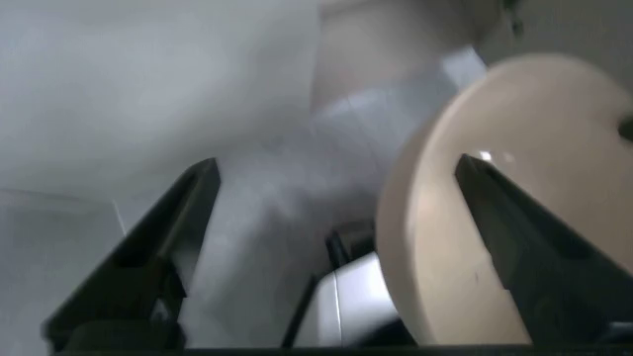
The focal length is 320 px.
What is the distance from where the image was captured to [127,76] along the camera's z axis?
27.4cm

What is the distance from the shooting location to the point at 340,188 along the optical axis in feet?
2.335

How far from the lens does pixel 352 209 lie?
707 mm

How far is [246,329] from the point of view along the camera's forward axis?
0.658 metres

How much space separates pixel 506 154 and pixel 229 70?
0.891ft

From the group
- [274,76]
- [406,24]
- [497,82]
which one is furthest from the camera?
[406,24]

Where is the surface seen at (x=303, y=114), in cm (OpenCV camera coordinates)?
(-2.1, -12.2, 57.3)

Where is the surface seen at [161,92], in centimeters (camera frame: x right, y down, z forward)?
(-15.1, -8.9, 31.6)

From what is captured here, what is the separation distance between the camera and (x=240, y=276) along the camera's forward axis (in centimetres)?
67.1

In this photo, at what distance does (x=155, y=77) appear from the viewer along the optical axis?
291mm

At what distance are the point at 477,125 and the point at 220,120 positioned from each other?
0.355 meters

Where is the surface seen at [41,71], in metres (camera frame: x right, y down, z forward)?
(-0.198, -0.080, 0.229)

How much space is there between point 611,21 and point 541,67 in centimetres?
44.8

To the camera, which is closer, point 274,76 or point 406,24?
point 274,76

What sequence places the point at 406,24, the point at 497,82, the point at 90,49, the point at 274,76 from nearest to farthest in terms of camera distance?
the point at 497,82 → the point at 90,49 → the point at 274,76 → the point at 406,24

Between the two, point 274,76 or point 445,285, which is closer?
point 445,285

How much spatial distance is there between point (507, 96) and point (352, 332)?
373 mm

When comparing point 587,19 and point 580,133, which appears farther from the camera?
point 587,19

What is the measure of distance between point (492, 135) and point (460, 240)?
2.36 inches

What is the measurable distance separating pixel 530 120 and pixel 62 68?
30.9cm

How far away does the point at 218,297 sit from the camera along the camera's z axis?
662 millimetres

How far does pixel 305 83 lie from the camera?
0.455 m

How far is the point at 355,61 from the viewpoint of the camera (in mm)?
619
